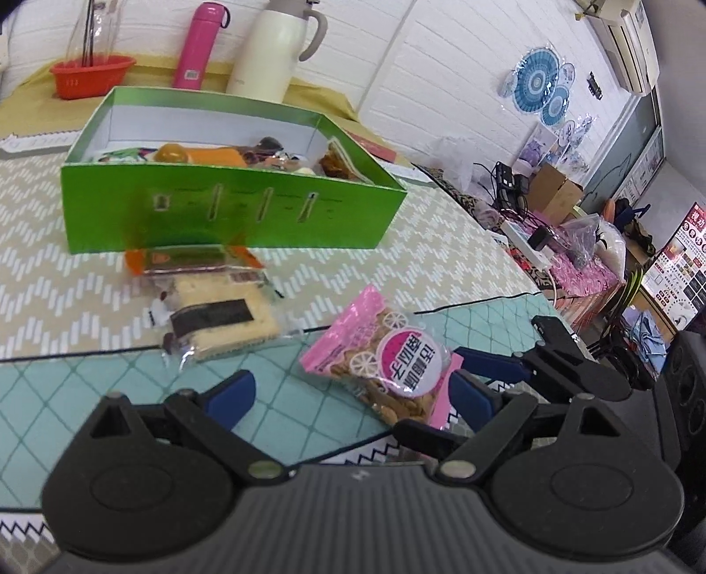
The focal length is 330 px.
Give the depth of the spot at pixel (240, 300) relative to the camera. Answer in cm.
19.2 cm
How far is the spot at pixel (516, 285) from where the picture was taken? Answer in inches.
16.8 in
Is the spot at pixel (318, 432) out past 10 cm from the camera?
yes
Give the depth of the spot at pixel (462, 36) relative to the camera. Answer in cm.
73.3 cm
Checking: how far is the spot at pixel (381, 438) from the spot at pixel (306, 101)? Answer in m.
0.770 m
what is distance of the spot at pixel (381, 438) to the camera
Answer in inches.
7.1 in
